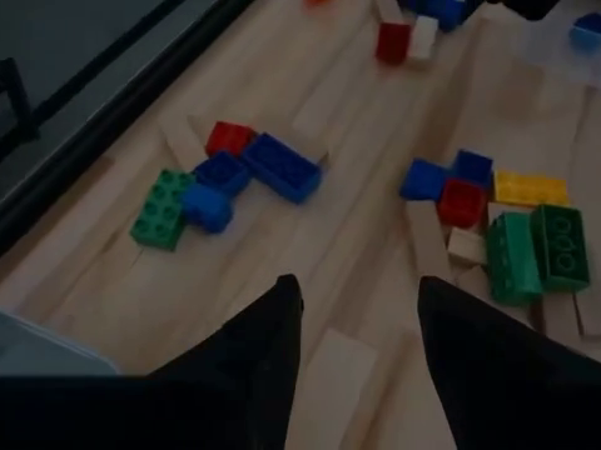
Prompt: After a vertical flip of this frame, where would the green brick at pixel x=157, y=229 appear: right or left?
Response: Left.

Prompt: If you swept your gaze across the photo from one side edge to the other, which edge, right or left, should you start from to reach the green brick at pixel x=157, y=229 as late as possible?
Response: Right.

